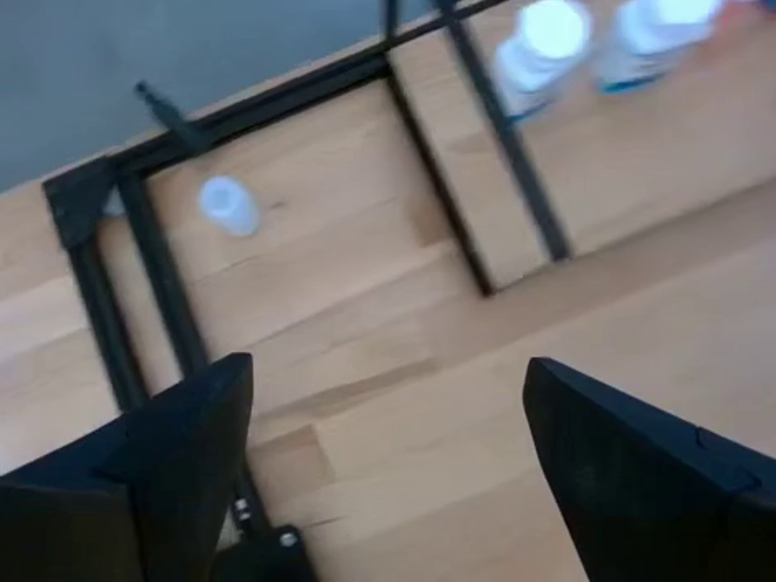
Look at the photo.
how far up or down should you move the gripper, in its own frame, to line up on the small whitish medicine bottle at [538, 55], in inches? Up 3.1 in
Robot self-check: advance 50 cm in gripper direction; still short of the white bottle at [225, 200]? Nope
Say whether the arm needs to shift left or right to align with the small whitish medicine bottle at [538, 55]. Right
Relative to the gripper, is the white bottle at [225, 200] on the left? Yep
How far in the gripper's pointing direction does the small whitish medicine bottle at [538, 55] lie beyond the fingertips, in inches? 9.5 in
